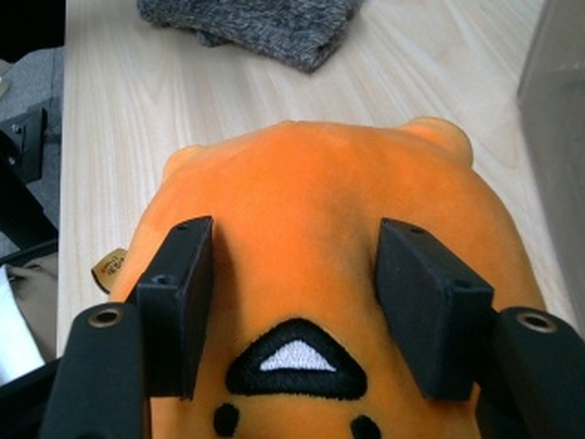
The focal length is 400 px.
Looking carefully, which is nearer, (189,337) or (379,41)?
(189,337)

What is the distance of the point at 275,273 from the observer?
0.254ft

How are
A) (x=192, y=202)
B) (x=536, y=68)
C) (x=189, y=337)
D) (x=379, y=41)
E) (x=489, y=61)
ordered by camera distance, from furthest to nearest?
(x=379, y=41) > (x=489, y=61) > (x=536, y=68) > (x=192, y=202) > (x=189, y=337)

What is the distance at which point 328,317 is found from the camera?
7.2cm

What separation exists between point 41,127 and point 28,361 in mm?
1229

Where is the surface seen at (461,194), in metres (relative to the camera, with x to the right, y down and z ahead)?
(0.040, -0.006, 0.100)

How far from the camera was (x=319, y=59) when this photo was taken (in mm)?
241

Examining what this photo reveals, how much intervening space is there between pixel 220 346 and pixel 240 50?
24.0 cm

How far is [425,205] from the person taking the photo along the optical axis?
0.096 metres

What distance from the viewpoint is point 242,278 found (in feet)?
0.257

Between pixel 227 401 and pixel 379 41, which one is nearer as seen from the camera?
pixel 227 401

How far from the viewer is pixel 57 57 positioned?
4.627 ft

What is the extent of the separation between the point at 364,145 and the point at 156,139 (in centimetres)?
17.4

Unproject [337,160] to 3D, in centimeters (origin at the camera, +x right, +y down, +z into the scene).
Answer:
(1.0, -1.4, 9.6)

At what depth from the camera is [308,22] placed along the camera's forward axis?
23.9cm

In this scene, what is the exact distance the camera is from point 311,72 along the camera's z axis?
24.7 centimetres
